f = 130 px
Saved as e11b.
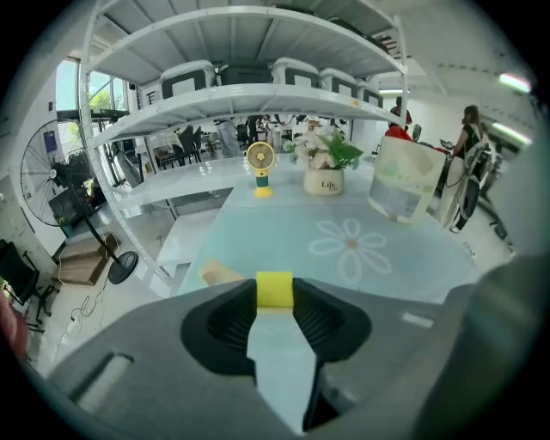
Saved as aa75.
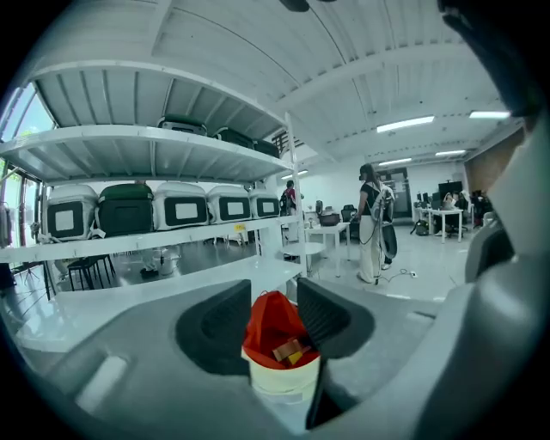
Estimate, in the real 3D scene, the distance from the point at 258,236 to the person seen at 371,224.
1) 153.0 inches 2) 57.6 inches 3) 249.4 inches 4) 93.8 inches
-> 2
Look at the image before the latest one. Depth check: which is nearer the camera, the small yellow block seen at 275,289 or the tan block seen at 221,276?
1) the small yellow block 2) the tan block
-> 1
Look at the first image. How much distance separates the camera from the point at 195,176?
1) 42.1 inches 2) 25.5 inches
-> 2
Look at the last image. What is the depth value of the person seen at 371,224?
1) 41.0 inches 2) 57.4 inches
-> 2
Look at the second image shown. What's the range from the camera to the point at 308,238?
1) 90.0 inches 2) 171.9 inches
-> 1
